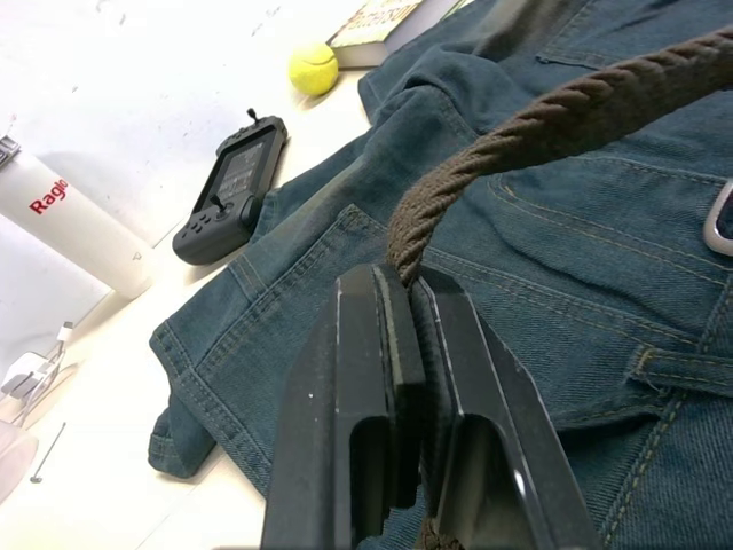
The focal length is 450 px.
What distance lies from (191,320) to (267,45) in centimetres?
43.2

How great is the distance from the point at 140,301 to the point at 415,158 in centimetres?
39.1

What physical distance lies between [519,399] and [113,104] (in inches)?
23.79

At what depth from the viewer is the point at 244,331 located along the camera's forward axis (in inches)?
10.55

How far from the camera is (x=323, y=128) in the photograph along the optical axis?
533 mm

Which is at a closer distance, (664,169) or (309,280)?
(664,169)

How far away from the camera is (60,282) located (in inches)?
22.09

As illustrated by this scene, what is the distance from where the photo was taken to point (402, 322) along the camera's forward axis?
0.071 meters

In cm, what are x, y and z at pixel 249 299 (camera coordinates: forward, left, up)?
(28.0, 7.0, -1.6)

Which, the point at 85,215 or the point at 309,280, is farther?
the point at 85,215

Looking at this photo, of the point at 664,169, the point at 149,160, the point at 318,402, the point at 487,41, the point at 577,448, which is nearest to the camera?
the point at 318,402

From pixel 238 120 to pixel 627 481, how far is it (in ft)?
1.912

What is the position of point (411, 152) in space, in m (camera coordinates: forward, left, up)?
(0.293, -0.032, 0.078)

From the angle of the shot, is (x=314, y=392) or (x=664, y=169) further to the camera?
(x=664, y=169)

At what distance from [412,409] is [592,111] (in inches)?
2.47

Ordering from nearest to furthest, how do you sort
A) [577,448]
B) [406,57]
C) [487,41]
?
[577,448], [487,41], [406,57]

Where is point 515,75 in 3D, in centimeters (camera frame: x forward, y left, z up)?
(32.4, -11.1, 14.3)

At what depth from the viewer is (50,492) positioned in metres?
0.376

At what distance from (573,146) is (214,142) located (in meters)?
0.577

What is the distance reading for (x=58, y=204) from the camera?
18.02 inches

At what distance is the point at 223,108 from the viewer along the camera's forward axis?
0.584 m

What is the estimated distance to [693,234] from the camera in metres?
0.182

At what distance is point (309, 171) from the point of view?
38.4 centimetres
